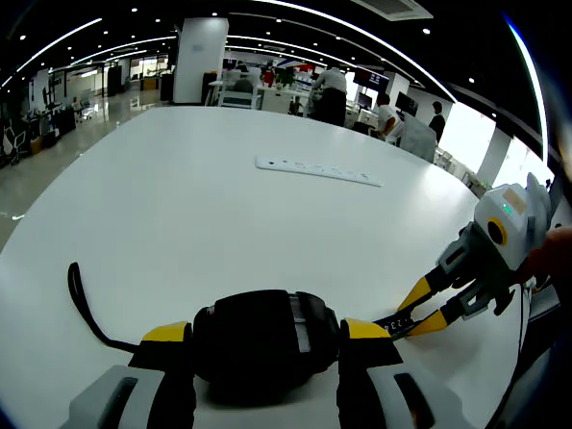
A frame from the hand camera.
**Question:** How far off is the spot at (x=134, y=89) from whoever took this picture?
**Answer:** roughly 3.85 m

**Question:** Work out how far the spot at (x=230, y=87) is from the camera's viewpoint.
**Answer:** roughly 2.32 m

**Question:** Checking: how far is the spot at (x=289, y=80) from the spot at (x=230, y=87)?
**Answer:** roughly 1.15 m

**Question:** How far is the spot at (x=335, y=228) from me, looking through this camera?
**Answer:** roughly 0.28 m

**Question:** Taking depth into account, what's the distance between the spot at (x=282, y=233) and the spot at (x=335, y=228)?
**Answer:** roughly 0.08 m

